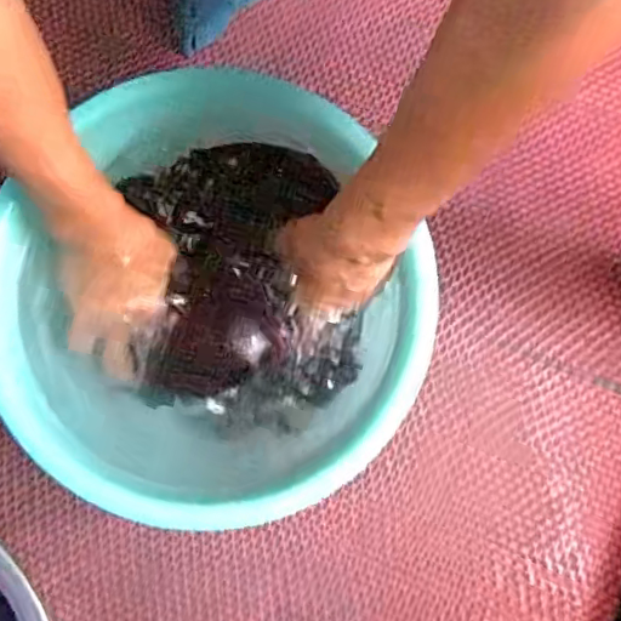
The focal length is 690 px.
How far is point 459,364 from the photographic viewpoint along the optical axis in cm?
65.0

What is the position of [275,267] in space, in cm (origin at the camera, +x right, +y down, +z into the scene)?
(-2.8, -3.3, 51.8)

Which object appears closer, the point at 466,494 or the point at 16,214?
the point at 16,214

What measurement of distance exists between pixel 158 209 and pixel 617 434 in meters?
0.429

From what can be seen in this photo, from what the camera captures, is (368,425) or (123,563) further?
(123,563)

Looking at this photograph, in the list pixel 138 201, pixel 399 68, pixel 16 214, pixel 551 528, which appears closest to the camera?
pixel 16 214

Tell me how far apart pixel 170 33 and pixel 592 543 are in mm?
568

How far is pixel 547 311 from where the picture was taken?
0.659m

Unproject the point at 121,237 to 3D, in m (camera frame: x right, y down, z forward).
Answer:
(-0.138, -0.054, 0.486)

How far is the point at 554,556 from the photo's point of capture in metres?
0.616

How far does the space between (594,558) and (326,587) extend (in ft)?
0.712

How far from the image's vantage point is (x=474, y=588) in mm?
612

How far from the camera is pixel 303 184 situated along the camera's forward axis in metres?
0.524

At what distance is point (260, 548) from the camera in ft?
1.948

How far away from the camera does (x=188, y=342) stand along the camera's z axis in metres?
0.512

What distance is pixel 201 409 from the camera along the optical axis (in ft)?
1.655

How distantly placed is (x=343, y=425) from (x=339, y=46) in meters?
0.390

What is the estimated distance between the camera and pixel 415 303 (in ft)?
1.652

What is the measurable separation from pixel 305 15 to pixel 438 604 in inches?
21.87

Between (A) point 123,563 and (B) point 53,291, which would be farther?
(A) point 123,563

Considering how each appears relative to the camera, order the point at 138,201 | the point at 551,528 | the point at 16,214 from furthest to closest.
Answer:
the point at 551,528 > the point at 138,201 > the point at 16,214

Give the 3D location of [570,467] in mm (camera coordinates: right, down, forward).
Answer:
(215, 131, 633)

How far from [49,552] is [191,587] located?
12.3cm
